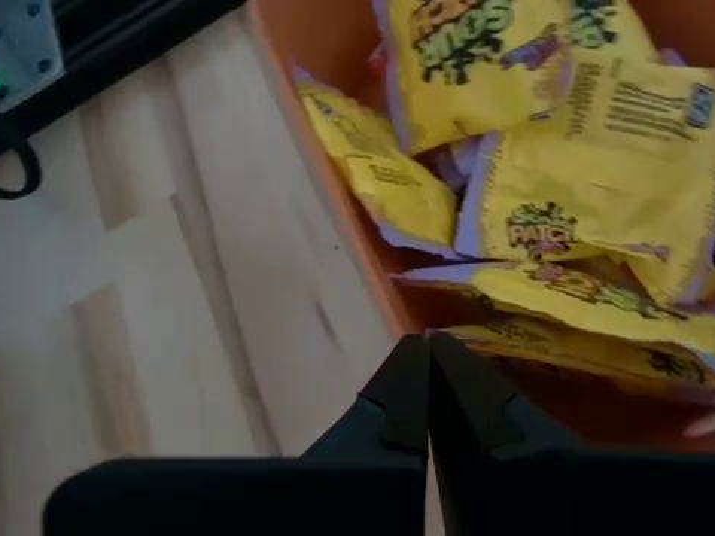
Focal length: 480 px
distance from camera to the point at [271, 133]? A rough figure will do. I'd say 10 inches.
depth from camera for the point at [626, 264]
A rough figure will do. That's 6 inches.
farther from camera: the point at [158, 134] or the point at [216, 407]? Looks like the point at [158, 134].
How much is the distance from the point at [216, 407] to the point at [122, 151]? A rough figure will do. I'd say 6 inches.
